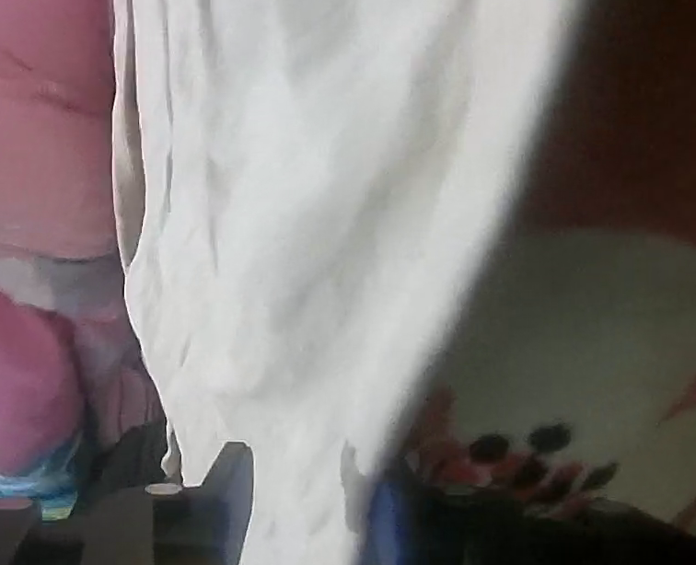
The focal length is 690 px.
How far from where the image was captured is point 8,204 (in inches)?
23.27

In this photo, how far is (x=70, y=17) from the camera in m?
0.607

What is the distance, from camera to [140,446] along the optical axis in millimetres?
908

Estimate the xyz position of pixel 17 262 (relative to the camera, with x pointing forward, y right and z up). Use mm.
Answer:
(644, -335, 23)

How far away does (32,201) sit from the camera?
0.607m

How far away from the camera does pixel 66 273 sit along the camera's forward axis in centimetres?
68.2

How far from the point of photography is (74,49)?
617 millimetres

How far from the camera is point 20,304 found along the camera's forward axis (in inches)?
27.10

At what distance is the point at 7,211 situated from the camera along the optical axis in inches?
23.34

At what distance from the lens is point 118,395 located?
3.113ft

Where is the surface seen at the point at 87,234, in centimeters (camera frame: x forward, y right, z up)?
(66.7, -26.5, 5.1)
